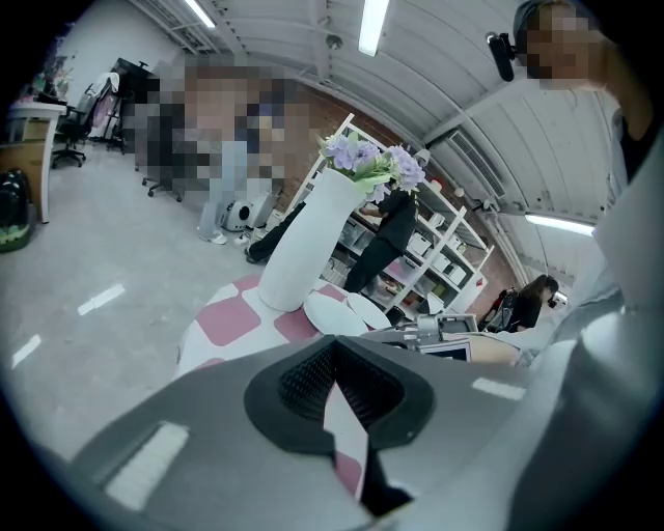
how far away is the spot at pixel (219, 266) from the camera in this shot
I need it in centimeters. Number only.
115.2
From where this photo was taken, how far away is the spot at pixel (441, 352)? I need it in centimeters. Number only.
12.8
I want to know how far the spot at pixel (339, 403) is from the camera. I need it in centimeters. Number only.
16.1
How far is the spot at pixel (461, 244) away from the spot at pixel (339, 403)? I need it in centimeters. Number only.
279.7
